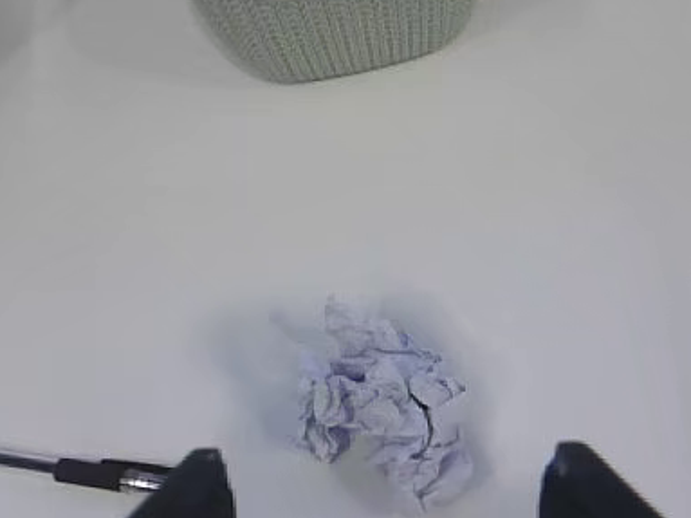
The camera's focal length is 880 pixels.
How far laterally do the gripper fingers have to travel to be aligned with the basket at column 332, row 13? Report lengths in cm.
Left: 1.4 cm
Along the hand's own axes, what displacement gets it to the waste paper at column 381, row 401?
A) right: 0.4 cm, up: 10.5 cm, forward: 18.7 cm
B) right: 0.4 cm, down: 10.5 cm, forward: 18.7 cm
B
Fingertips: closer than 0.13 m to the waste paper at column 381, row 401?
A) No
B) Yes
A
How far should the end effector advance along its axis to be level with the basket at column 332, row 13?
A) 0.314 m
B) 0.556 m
A
